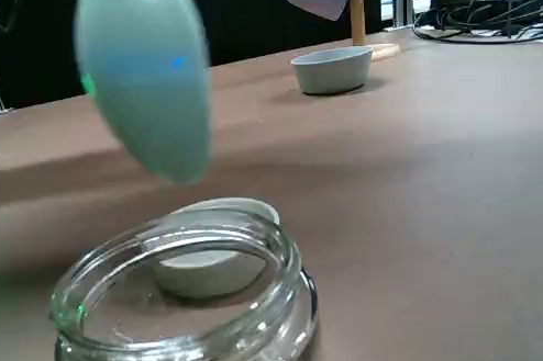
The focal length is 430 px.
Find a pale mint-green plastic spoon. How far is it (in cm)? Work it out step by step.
Location: (144, 72)
Opposite edges: (81, 75), (209, 75)
Apparent size = 209 - 81 = 128 px
Real size: about 5.9 cm
Depth = focal length * real size / apparent size = 430 * 5.9 / 128 = 19.8 cm
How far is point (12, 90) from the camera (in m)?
1.207
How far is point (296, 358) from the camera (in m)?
0.156
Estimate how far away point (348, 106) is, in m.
0.523
